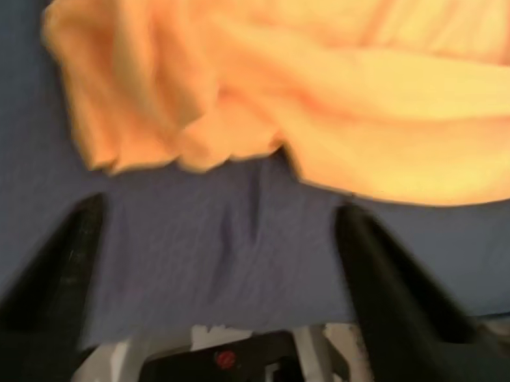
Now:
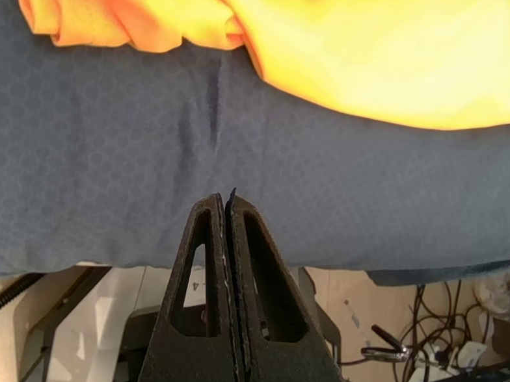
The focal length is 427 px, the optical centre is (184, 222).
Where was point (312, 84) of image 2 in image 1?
[347, 177]
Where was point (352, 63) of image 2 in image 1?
[384, 151]
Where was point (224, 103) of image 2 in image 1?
[264, 203]
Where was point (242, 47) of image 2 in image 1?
[282, 148]
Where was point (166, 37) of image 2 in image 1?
[216, 156]
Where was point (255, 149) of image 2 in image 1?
[291, 240]
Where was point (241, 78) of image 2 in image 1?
[280, 178]
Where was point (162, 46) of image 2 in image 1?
[211, 163]
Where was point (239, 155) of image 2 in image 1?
[276, 247]
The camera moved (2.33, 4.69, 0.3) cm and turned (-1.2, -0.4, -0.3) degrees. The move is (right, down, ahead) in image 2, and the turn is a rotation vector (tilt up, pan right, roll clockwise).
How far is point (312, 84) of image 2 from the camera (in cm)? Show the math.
Same point in image 1: (347, 177)
Lens distortion: small
Without the rotation = (347, 177) rotated by (1.2, 0.4, 0.3) degrees = (351, 169)
Parallax in y = 169 − 84 = 85 px
Pixels from centre = 169 − 222 = -53 px
Depth = (focal length × move down − pixels from centre × move ahead) ÷ parallax = (427 × 4.69 − (-53) × 0.3) ÷ 85 = (2002.63 − (-15.9)) ÷ 85 = 2018.53 ÷ 85 = 23.7 cm
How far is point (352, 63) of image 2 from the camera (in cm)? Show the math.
Same point in image 1: (384, 151)
Lens distortion: small
Without the rotation = (384, 151) rotated by (1.2, 0.4, 0.3) degrees = (389, 143)
Parallax in y = 143 − 63 = 80 px
Pixels from centre = 143 − 222 = -79 px
Depth = (focal length × move down − pixels from centre × move ahead) ÷ parallax = (427 × 4.69 − (-79) × 0.3) ÷ 80 = (2002.63 − (-23.7)) ÷ 80 = 2026.33 ÷ 80 = 25.3 cm
